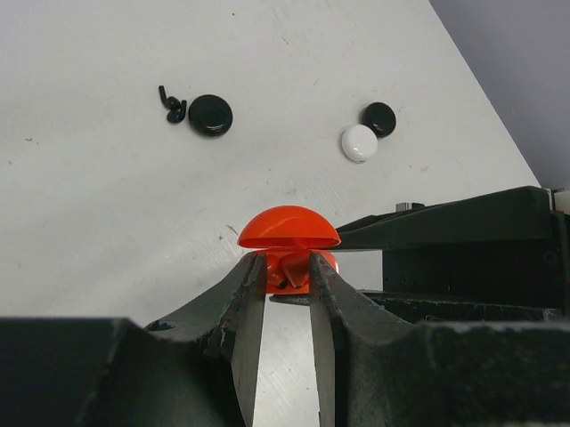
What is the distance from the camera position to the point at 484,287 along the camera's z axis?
162 mm

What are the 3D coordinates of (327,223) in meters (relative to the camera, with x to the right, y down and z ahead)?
(0.019, 0.003, 0.159)

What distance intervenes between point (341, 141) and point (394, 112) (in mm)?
88

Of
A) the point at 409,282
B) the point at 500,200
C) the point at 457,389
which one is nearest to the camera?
the point at 457,389

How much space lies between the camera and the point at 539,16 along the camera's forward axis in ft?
1.67

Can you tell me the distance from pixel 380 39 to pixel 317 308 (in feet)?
1.74

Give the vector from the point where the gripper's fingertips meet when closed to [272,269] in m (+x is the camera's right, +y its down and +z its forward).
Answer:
(-0.006, 0.006, 0.011)

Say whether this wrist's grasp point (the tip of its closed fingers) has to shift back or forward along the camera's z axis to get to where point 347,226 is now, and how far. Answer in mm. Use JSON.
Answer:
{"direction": "forward", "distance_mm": 66}

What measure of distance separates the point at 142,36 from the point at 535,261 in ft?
1.42

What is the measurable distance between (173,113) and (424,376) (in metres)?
0.40

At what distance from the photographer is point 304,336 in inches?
15.41

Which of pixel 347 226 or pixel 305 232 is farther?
pixel 347 226

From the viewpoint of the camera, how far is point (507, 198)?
144mm

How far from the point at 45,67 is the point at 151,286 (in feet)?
0.82

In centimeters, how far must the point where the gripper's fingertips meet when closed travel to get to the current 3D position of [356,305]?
6.5

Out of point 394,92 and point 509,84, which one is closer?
point 394,92

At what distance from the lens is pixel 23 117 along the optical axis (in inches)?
13.34

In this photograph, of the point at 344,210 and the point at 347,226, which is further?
the point at 344,210

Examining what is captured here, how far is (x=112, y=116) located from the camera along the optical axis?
367mm

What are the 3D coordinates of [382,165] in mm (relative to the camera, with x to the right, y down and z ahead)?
(132, -71, 474)

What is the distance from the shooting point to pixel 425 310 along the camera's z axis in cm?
15.6

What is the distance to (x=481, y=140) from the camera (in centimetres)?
54.9

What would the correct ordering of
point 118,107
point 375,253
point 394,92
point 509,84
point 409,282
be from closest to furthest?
point 409,282 < point 118,107 < point 375,253 < point 394,92 < point 509,84

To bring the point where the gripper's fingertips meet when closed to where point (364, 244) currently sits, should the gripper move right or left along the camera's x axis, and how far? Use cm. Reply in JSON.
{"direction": "right", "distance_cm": 3.8}

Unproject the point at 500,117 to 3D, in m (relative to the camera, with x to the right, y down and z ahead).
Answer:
(0.380, -0.175, 0.611)

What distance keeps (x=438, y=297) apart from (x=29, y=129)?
38.8 centimetres

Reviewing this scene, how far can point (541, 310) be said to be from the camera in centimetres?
13.2
